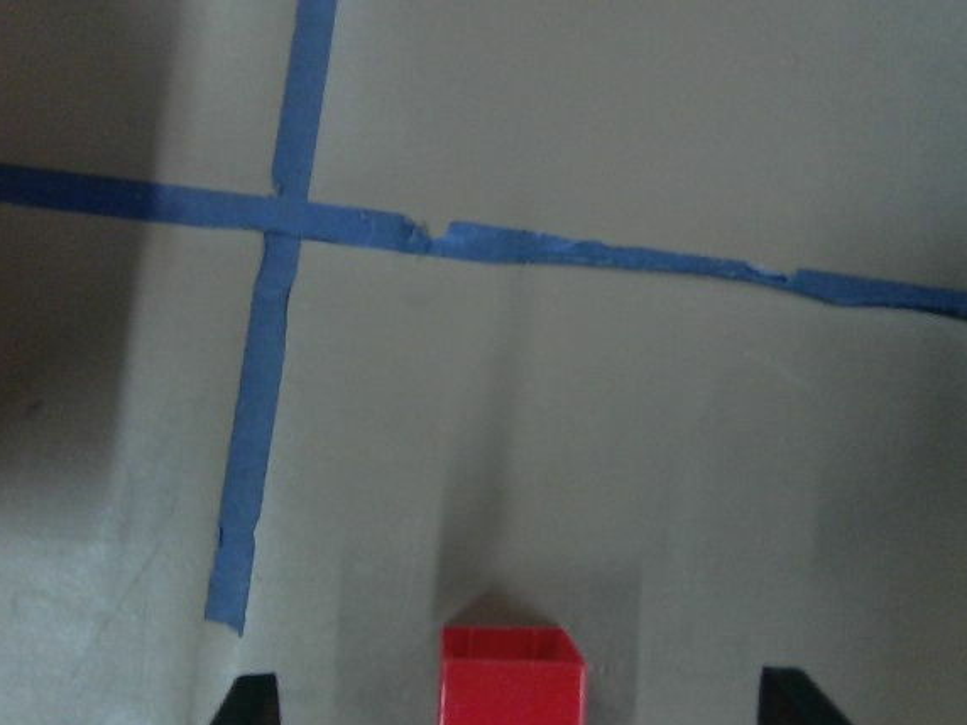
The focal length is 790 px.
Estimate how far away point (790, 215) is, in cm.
20.3
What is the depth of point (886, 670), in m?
0.200
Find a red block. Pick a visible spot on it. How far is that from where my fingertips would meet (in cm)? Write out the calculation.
Where the fingertips would meet: at (514, 688), depth ~ 16.0 cm
Red block: at (511, 717), depth ~ 16.6 cm
Ahead = object depth - fingertip depth = 16.6 - 16.0 = 0.6 cm
Right of the fingertips ~ 0.0 cm
Down from the fingertips ~ 0.8 cm
Straight-line distance = sqrt(ahead**2 + right**2 + down**2) = sqrt(0.6**2 + 0.0**2 + 0.8**2) = 1.0 cm
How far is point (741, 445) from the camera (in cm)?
20.1
